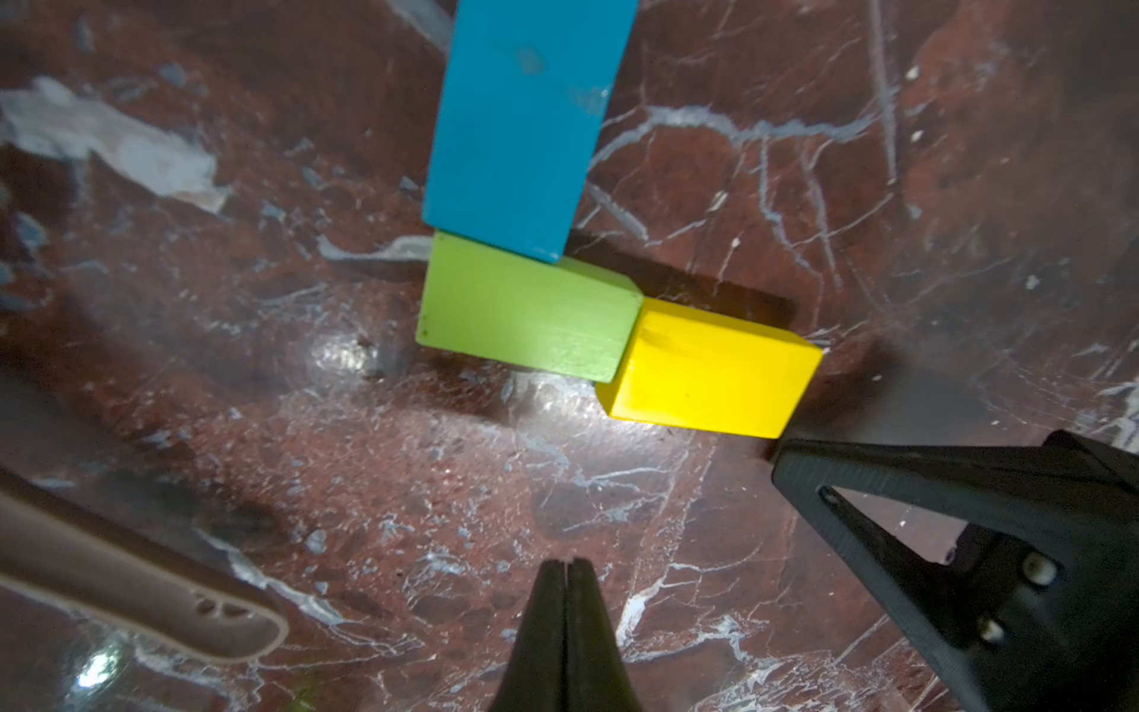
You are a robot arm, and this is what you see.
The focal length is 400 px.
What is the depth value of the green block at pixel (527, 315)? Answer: Approximately 9.2 cm
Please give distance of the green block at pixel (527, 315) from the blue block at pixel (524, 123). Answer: Approximately 3.6 cm
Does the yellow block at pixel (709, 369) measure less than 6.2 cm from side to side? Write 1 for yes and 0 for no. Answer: 1
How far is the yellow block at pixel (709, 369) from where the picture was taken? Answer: Approximately 10.9 cm
